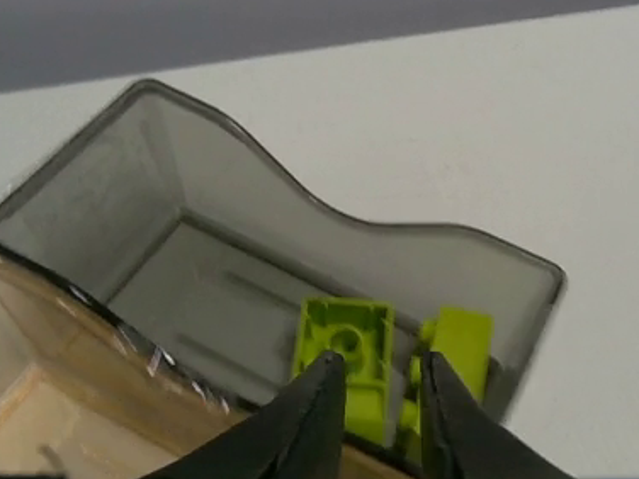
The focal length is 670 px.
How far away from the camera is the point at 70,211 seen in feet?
0.761

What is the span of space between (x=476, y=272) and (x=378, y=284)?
0.150 ft

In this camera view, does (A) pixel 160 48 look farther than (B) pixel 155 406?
Yes

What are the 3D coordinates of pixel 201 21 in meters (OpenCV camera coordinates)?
(-0.060, -0.113, 0.367)

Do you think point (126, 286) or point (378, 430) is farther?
point (126, 286)

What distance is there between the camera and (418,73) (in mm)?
343

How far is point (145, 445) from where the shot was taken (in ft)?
0.754

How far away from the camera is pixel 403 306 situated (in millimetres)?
249

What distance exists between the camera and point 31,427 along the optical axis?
234 mm

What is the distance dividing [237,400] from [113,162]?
9.7 centimetres

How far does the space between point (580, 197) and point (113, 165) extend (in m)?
0.198

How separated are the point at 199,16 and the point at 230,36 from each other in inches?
0.75

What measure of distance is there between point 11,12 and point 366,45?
0.554 feet

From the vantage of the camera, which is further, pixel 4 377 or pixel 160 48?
pixel 160 48

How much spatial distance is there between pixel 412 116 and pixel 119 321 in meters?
0.184

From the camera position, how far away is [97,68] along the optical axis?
1.216 feet

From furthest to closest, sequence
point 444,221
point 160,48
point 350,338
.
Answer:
point 160,48, point 444,221, point 350,338

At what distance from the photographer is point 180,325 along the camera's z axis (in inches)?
10.13

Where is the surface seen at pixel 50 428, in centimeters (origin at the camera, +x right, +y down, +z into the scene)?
(-9.1, 6.5, 23.4)

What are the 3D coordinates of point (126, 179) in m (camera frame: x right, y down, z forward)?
(-0.068, -0.021, 0.252)

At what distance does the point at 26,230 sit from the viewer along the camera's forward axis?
0.711ft

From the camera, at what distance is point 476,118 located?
1.068ft

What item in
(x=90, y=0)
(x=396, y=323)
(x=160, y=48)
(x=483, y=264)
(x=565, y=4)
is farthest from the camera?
(x=565, y=4)
